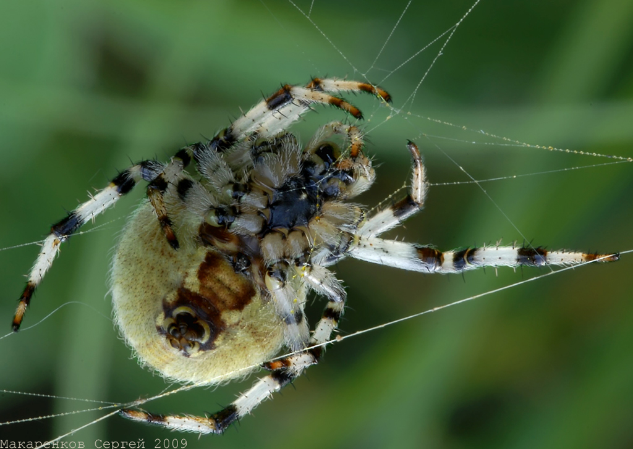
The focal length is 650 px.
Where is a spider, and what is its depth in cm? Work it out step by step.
Position in the image: (256, 246)
Edges: (12, 326), (615, 255)
Span in the image = √((615 − 12)² + (326 − 255)²) = 607 px
Physical span ≈ 3.0 cm
Depth = focal length × physical span / span in the image = 650 × 3.0 / 607 = 3.2 cm
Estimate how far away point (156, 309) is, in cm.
3.0
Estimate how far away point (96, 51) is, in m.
0.04
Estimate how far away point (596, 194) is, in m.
0.04
